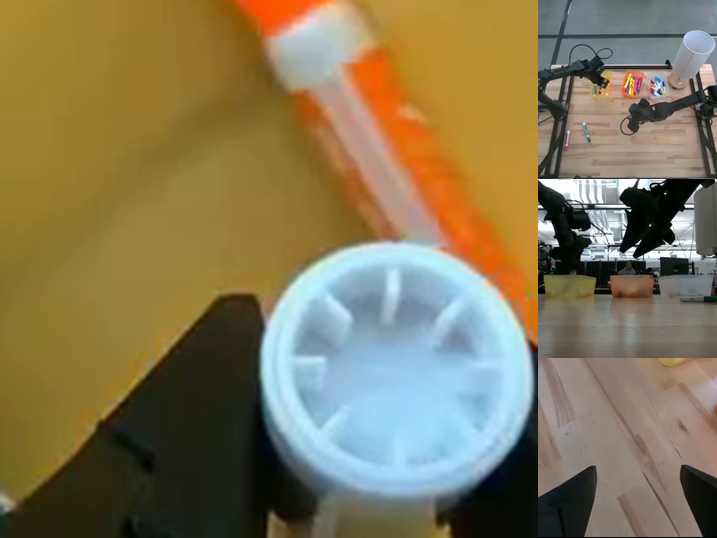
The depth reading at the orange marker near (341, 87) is 17.1cm.
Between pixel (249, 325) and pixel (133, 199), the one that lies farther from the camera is pixel (133, 199).
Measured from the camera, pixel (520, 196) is 19.8cm away.
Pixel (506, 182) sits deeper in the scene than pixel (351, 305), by 11.8cm.
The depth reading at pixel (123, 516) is 6.5cm.
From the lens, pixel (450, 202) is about 17.8cm away.
